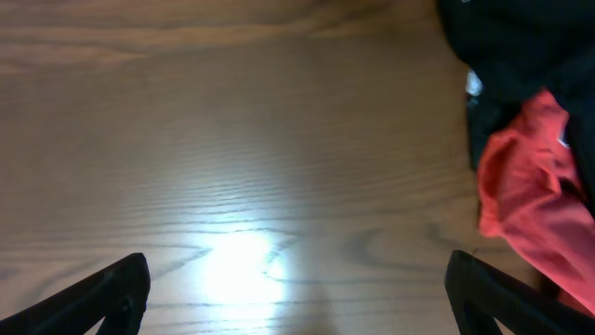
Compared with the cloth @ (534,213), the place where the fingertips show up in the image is lower.
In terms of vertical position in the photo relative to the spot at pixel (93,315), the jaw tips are further up.
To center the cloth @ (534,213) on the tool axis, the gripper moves 189 millimeters right and 61 millimeters down.
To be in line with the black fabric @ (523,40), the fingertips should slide 177 millimeters right.
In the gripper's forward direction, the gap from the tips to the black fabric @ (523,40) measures 181 millimeters.
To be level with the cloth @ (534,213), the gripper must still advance 129 millimeters.
